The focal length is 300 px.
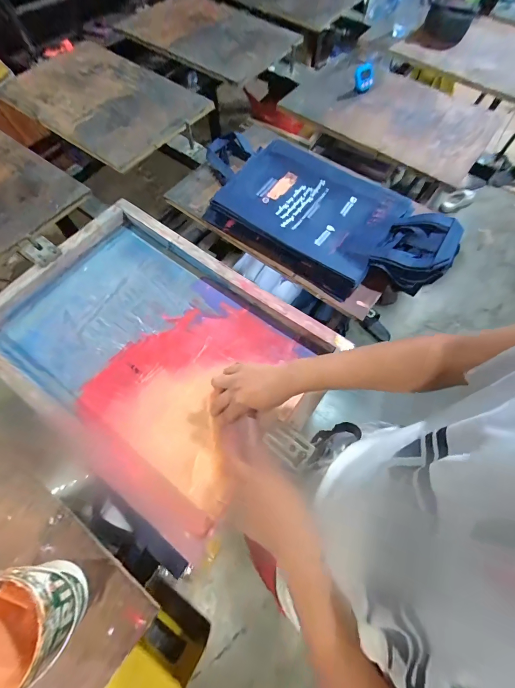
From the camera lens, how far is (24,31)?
1765 mm

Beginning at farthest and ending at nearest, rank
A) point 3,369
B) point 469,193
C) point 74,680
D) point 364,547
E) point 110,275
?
point 469,193, point 110,275, point 3,369, point 74,680, point 364,547

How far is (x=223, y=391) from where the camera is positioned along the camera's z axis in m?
0.503

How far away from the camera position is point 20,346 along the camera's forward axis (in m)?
0.631

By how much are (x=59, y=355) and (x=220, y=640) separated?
4.172ft

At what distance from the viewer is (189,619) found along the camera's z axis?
45.98 inches

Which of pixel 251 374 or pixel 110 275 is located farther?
pixel 110 275

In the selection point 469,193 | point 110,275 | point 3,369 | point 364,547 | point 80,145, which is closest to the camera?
point 364,547

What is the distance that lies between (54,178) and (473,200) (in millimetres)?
2525

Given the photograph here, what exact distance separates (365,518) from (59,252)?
779 millimetres

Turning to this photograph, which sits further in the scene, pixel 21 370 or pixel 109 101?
pixel 109 101

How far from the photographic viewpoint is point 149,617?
46.0 cm

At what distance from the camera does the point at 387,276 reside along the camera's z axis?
658 millimetres

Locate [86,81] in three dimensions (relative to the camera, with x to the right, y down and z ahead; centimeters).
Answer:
(-58.7, -89.7, 103.8)

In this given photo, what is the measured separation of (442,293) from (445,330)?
0.231 metres

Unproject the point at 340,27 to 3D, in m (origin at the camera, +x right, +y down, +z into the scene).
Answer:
(0.393, -1.496, 1.430)

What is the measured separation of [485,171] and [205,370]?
3.803ft

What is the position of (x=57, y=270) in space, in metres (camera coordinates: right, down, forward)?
(-0.453, -0.165, 0.687)

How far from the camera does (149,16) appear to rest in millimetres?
1121

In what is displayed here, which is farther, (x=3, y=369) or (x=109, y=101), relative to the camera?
(x=109, y=101)

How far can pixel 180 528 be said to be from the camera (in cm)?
48.7

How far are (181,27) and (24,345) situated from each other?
1.283m

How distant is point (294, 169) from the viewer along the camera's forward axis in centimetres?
75.8
